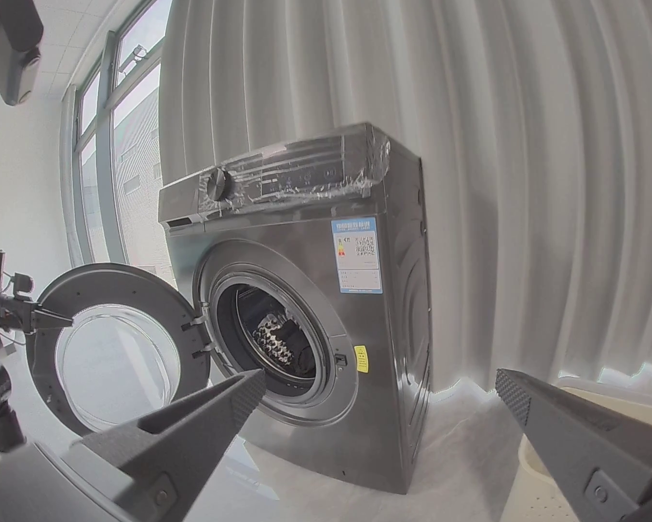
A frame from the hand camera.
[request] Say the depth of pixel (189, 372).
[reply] 584 mm
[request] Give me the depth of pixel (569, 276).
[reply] 514 mm
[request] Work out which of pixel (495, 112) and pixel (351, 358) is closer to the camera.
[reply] Pixel (351, 358)
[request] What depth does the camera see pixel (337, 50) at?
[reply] 698 mm
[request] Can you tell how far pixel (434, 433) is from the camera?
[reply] 658 mm
